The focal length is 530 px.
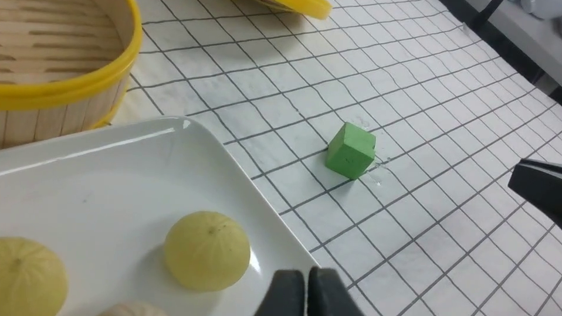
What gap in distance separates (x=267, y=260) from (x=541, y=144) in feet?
1.797

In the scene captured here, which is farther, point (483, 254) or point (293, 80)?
point (293, 80)

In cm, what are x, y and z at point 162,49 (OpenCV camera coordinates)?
(-11.5, -10.5, 51.8)

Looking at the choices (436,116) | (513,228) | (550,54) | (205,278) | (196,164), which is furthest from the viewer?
(550,54)

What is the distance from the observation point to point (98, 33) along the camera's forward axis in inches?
17.10

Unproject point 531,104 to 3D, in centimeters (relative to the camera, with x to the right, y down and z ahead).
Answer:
(40.6, -8.7, 86.0)

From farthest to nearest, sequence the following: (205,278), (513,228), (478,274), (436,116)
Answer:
(436,116) → (513,228) → (478,274) → (205,278)

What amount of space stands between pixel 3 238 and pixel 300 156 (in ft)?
0.918

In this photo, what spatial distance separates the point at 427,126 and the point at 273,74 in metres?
0.209

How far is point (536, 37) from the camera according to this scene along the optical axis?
1.055 meters

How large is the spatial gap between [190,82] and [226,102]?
38mm

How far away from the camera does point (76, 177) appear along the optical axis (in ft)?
1.186

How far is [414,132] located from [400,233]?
0.175 metres

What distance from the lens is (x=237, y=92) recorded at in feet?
1.724

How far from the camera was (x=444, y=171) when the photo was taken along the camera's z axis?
0.599 m

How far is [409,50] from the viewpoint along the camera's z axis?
78.0cm

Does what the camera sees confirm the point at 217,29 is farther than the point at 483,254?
Yes

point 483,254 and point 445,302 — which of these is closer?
point 445,302

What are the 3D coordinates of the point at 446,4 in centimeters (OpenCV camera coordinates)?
(33.0, -30.7, 106.4)

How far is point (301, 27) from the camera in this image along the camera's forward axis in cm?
67.7

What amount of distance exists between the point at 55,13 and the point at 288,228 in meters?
0.253

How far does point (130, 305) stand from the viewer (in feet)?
0.929

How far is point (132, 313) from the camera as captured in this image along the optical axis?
0.906ft
